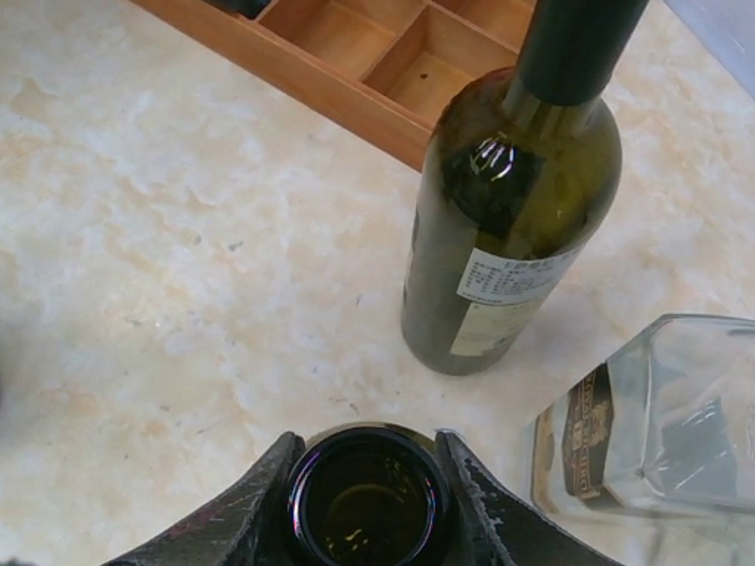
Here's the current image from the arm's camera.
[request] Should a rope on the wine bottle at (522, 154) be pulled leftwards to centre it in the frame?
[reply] yes
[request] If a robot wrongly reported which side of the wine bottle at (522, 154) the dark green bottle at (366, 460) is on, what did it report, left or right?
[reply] right
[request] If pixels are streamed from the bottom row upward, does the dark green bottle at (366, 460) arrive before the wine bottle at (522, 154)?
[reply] yes
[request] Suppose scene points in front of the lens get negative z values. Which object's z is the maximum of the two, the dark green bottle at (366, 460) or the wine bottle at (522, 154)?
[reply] the dark green bottle
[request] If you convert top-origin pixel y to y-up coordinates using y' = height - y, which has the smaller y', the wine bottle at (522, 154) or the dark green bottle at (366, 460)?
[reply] the dark green bottle
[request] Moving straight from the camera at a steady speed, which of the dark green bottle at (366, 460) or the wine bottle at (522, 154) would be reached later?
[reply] the wine bottle
